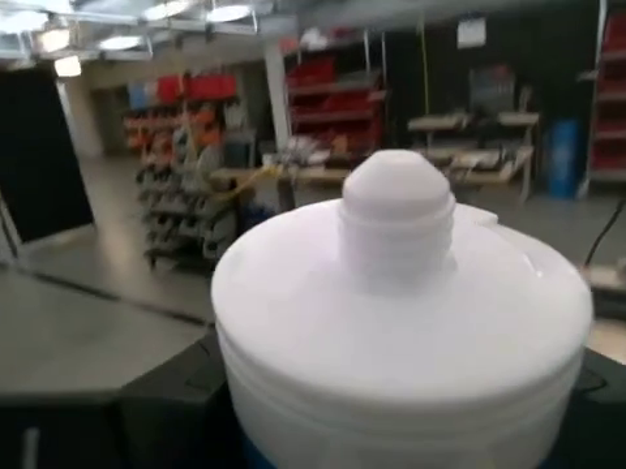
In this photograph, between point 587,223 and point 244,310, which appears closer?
point 244,310

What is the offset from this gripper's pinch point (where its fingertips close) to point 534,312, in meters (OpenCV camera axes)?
(0.016, -0.009, -0.050)

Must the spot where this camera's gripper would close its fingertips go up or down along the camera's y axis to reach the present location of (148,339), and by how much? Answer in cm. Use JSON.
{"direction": "down", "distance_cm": 56.6}

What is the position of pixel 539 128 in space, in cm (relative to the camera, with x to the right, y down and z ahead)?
(206.9, -97.1, 374.6)

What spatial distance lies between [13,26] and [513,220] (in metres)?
5.026

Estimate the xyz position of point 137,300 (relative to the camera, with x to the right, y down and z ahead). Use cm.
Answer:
(-116.7, 44.0, 286.5)

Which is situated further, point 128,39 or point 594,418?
point 128,39

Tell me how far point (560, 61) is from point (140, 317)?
401.1 centimetres

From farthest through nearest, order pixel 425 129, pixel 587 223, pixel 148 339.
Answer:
1. pixel 425 129
2. pixel 587 223
3. pixel 148 339

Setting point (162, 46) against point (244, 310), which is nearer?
point (244, 310)

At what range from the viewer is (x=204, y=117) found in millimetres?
2777

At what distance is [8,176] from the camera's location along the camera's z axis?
12.481ft

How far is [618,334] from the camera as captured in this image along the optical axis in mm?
524

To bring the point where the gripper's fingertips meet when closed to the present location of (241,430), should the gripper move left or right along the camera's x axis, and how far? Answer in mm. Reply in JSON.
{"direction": "left", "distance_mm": 26}

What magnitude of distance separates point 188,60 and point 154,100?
249.2 cm

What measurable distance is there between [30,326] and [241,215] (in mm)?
1509

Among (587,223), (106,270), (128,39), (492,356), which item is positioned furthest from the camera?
(128,39)

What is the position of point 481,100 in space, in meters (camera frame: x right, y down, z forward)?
(1.668, -1.318, 4.081)

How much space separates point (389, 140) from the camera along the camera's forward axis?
475.2 cm

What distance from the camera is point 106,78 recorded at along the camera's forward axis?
476.4 cm

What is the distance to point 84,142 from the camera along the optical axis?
480.0 centimetres

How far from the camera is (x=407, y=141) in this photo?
4477 mm

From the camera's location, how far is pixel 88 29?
461.3 centimetres

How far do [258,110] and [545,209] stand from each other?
3.520 m

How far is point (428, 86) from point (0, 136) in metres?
4.006

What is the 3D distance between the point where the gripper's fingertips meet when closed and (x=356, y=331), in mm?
53

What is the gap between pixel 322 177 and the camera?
2250mm
